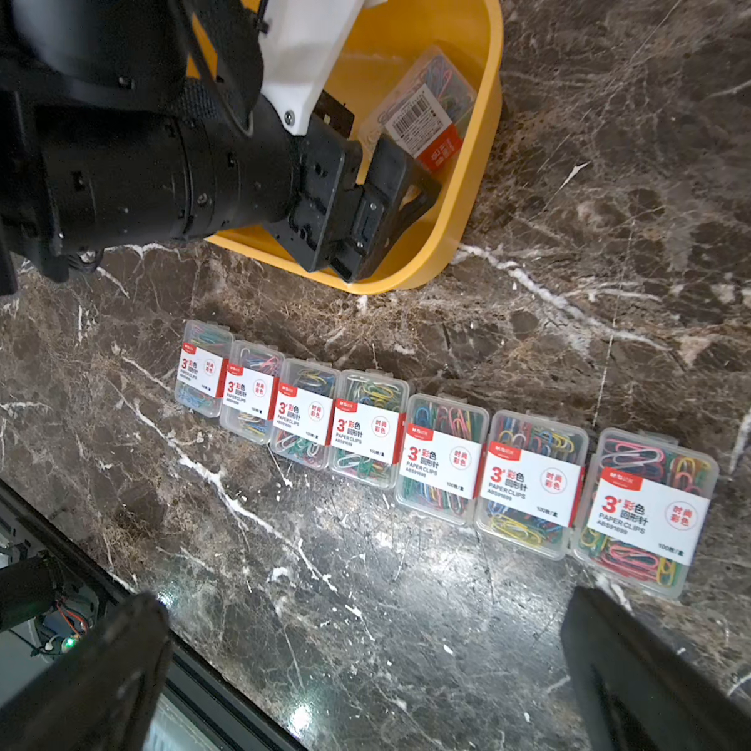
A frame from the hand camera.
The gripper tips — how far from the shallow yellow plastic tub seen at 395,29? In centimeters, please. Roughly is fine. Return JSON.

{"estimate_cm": 31}

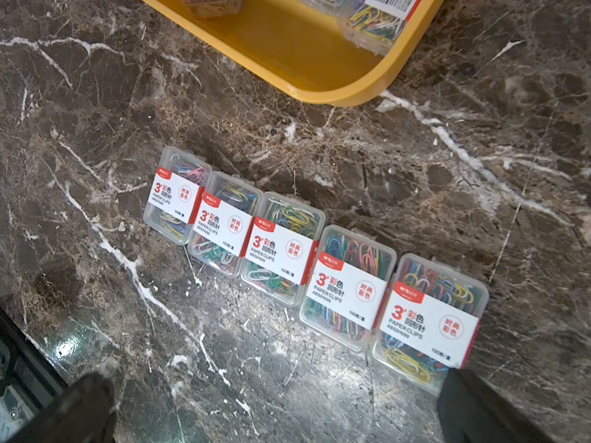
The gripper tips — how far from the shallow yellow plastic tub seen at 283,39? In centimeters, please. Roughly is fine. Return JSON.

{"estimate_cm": 24}

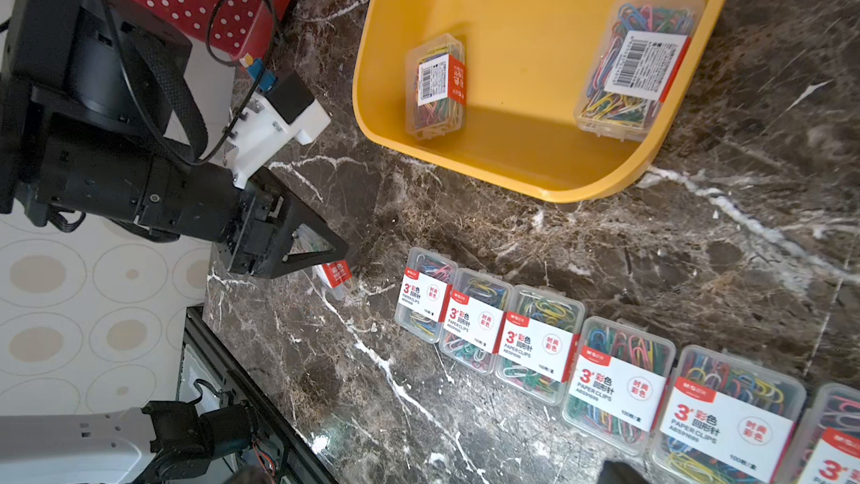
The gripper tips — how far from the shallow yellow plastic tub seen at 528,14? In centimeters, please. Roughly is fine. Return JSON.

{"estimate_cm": 31}

